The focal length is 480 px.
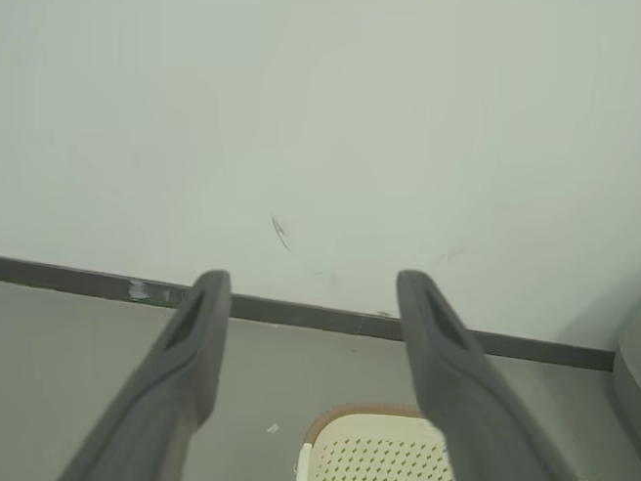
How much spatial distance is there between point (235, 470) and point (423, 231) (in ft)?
1.217

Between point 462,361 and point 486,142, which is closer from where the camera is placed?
point 462,361

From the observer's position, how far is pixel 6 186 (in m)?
0.602

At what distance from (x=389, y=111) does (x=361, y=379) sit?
36.9 cm

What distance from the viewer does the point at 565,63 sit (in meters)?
0.505

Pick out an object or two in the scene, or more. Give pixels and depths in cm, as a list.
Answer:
- basket (372, 476): 51.9 cm

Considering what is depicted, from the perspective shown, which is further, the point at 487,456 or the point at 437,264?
the point at 437,264

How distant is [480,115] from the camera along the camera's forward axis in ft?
1.784

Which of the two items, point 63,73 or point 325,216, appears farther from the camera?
point 325,216

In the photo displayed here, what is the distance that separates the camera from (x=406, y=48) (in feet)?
1.631

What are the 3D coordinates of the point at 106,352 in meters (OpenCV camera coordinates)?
(-0.272, 0.144, 0.618)

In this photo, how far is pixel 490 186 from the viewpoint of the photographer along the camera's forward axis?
60.3 cm

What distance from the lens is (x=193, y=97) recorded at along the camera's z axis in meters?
0.531

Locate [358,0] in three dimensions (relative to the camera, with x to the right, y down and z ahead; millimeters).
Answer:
(39, -240, 468)

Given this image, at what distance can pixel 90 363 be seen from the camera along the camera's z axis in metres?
0.601

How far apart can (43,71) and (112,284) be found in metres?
0.307

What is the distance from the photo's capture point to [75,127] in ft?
1.817

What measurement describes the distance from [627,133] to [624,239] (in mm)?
169
